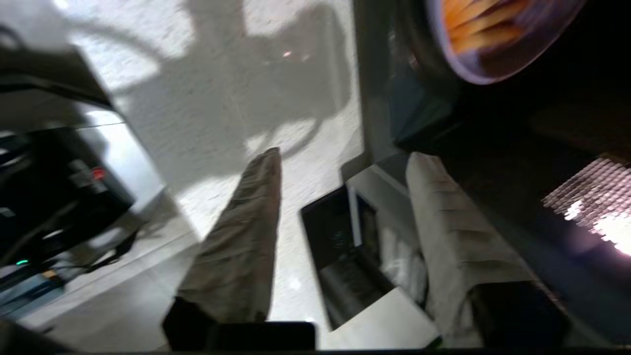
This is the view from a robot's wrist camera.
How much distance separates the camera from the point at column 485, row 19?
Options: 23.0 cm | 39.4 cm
23.0 cm
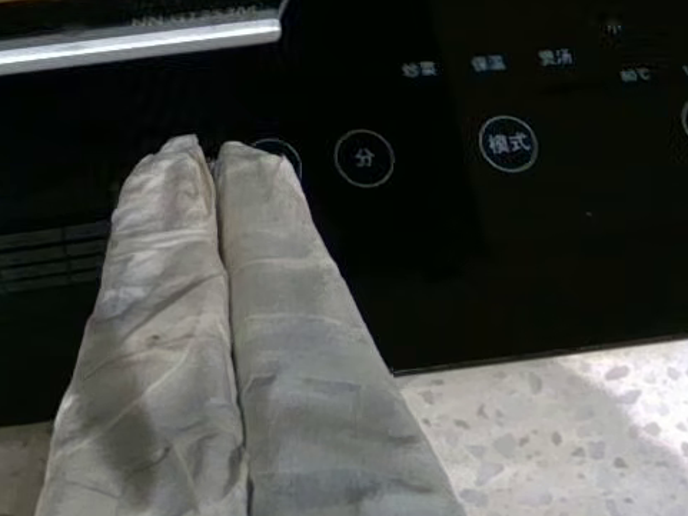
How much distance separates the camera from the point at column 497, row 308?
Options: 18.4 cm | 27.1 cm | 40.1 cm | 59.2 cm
18.4 cm
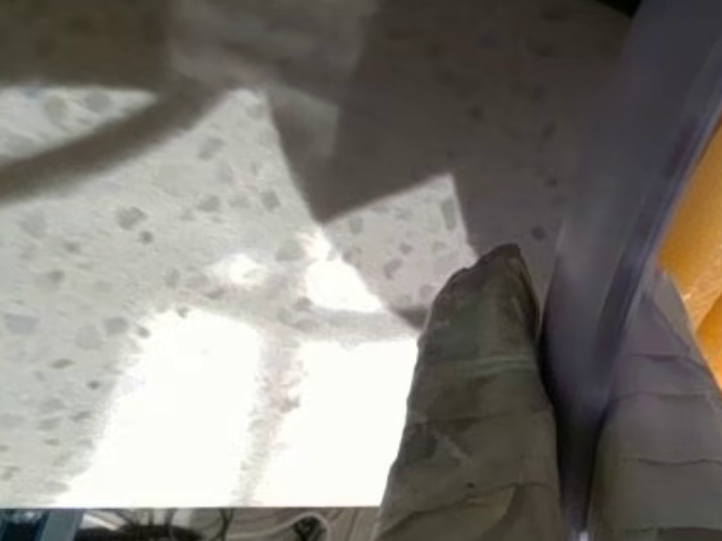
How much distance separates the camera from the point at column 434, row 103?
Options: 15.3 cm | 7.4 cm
15.3 cm
